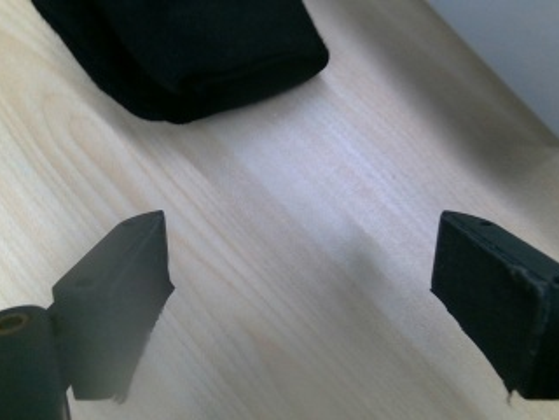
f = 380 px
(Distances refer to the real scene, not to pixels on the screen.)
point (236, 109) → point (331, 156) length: 1.6 in
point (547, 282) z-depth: 2.6 in
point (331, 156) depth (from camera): 5.6 in
